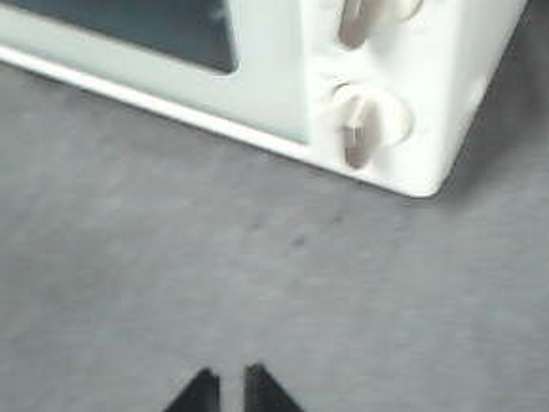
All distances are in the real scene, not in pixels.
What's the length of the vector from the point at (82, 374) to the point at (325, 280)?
124 millimetres.
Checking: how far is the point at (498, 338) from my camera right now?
394 millimetres.
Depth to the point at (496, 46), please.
407 millimetres.
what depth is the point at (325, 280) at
416 millimetres.
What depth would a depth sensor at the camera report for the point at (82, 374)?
399 millimetres.
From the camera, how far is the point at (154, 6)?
401 millimetres.
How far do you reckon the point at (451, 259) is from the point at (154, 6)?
186 millimetres.
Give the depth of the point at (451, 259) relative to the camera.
417 millimetres.
